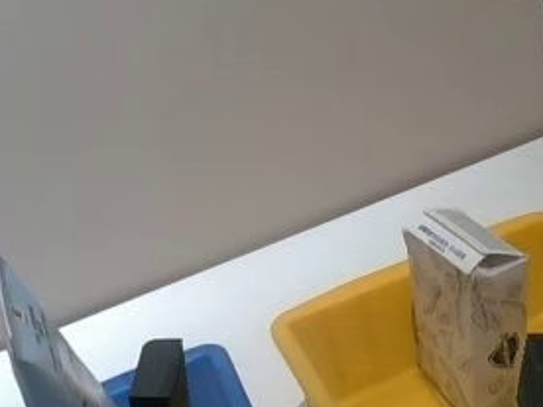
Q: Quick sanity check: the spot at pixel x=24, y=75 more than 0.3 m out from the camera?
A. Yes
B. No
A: A
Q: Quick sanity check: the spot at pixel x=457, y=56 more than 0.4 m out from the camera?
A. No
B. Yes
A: B
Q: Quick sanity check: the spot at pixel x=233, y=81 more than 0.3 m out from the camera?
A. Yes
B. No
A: A
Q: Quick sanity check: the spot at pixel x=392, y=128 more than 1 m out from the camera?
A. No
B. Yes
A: A
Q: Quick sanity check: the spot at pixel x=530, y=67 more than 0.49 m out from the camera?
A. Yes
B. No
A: A
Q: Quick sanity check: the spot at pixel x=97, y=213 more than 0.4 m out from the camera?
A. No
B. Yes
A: B
